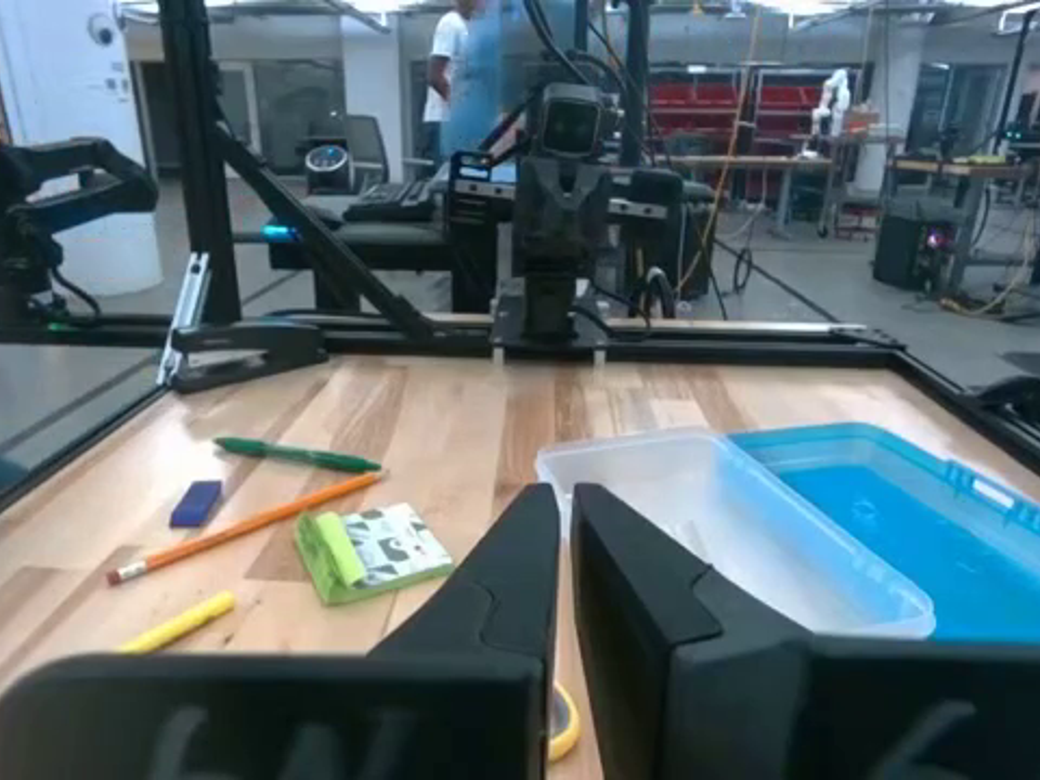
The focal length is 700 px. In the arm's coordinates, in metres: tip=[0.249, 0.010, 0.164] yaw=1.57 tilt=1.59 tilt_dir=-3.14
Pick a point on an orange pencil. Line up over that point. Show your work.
Orange pencil: at (271, 516)
Where the gripper would land: below the image
Gap right in the image ≈ -0.152 m
Gap up in the image ≈ 0.293 m
Image right, in the arm's axes = (cos(yaw), sin(yaw)) = (cos(1.57), sin(1.57)) = (0.001, 1.000)
Image up, in the arm's axes = (-sin(yaw), cos(yaw)) = (-1.000, 0.001)
Move = gap right · image right + gap up · image up = -0.152 · (0.001, 1.000) + 0.293 · (-1.000, 0.001) = (-0.293, -0.152) m
New position = tip + move = (0.249, 0.010) + (-0.293, -0.152) = (-0.044, -0.142) m
Distance to move = √((-0.293)² + (-0.152)²) = 0.330 m
Lined up already (within 0.02 m)? 0.330 ≥ 0.02, so no
